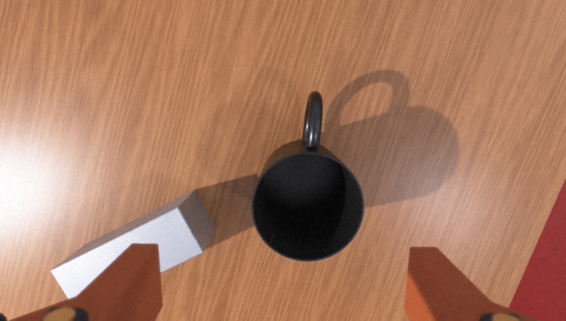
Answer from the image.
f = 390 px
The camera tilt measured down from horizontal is 81 degrees.
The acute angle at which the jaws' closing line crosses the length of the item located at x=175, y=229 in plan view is 27 degrees.
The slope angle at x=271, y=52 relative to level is 0 degrees.
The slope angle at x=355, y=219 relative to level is 89 degrees.
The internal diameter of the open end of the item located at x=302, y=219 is 76 mm.
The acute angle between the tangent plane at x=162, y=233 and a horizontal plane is 0 degrees.
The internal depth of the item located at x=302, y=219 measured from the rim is 90 mm.
